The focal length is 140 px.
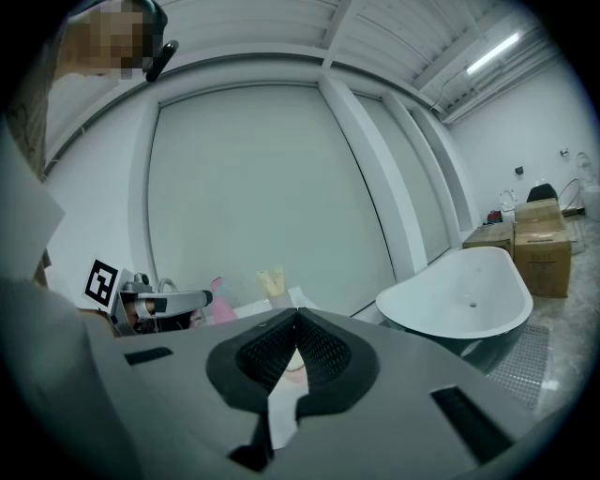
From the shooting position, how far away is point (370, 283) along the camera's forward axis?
973 mm

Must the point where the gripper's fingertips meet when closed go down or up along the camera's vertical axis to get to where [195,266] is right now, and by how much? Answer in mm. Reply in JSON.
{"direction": "down", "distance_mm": 113}

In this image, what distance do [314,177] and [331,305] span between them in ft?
2.911

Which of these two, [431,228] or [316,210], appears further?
[431,228]

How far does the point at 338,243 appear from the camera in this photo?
94.4 centimetres

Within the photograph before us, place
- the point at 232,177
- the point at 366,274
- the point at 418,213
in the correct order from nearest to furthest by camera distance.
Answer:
the point at 232,177, the point at 366,274, the point at 418,213

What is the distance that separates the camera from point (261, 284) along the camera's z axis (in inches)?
23.51

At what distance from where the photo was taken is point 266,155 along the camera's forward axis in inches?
35.27

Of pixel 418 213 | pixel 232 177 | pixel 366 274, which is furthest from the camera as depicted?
pixel 418 213

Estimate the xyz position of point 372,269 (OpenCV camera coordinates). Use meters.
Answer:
(0.545, 0.235, 0.990)

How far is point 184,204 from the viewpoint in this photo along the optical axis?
28.74 inches

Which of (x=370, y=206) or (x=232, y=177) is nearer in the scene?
(x=232, y=177)

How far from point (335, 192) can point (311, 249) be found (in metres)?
0.454

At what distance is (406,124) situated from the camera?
128.9 cm

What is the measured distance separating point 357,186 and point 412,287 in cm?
84.2

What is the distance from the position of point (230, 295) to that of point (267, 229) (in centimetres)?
45.2

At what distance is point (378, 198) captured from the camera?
1021mm

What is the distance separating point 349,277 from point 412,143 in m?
1.884

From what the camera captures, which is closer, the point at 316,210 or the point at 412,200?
the point at 316,210

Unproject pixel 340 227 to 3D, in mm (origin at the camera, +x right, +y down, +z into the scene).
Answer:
(280, -77, 963)

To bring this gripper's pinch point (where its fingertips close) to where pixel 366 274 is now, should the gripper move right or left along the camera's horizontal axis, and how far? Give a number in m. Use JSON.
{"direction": "right", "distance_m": 0.489}

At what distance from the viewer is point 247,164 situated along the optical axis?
0.857m

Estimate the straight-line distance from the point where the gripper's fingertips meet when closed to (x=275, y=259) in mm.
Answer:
741

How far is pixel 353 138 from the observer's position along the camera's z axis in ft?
3.394

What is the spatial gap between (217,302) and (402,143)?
2254 mm

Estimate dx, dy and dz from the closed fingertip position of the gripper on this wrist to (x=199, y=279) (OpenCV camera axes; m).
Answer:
(-0.584, 0.189, 0.601)

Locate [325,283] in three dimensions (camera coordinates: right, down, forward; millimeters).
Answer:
(164, 293, 887)
